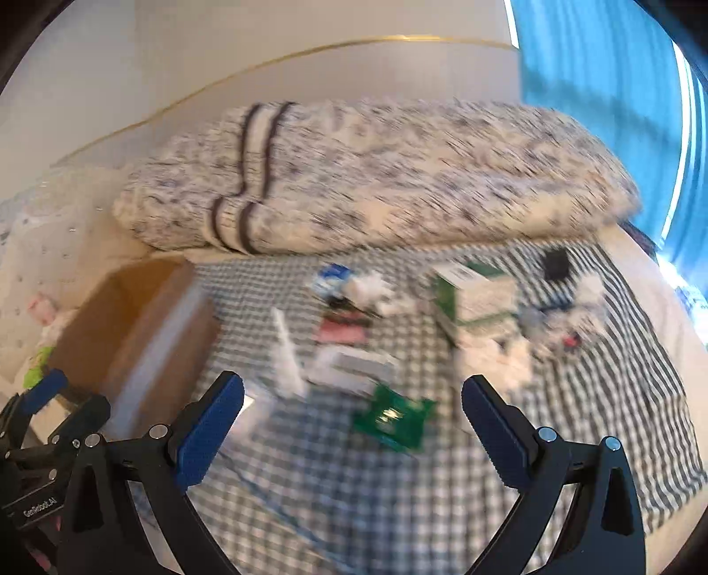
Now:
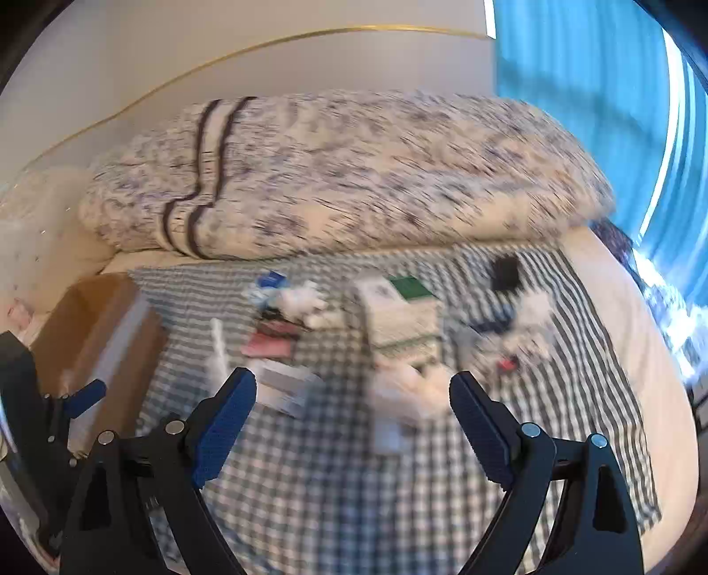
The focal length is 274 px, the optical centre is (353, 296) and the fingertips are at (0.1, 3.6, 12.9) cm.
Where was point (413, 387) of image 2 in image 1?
[501, 360]
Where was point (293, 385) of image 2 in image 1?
[374, 369]
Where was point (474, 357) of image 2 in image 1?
[543, 333]
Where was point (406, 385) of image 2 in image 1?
[494, 357]
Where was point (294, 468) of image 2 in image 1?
[379, 451]
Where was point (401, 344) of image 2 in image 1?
[482, 320]
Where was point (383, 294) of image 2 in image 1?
[463, 275]
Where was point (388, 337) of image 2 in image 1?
[473, 313]
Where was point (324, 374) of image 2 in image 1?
[402, 358]
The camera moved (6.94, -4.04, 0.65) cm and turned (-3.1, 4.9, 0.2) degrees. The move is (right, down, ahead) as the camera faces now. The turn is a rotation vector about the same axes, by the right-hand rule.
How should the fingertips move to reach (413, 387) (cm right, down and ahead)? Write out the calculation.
In image 1: (501, 360)
Lens distortion: too large to triangulate
Depth by eye ≈ 25.8 cm
Right of the camera ≈ 6.0 cm
Down from the camera ≈ 9.1 cm
From the fingertips = (right, down, depth) − fingertips = (6.0, 9.1, 25.8) − (0.1, 3.6, 12.9) = (5.9, 5.5, 12.9) cm
Would the fingertips close on that exact spot? no
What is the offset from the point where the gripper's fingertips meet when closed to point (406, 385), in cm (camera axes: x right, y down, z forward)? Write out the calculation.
In image 1: (494, 357)
Lens distortion: too large to triangulate
Depth by eye ≈ 25.9 cm
Right of the camera ≈ 5.3 cm
Down from the camera ≈ 8.8 cm
From the fingertips = (right, down, depth) − fingertips = (5.3, 8.8, 25.9) − (0.1, 3.6, 12.9) = (5.2, 5.2, 13.0) cm
Would the fingertips close on that exact spot? no
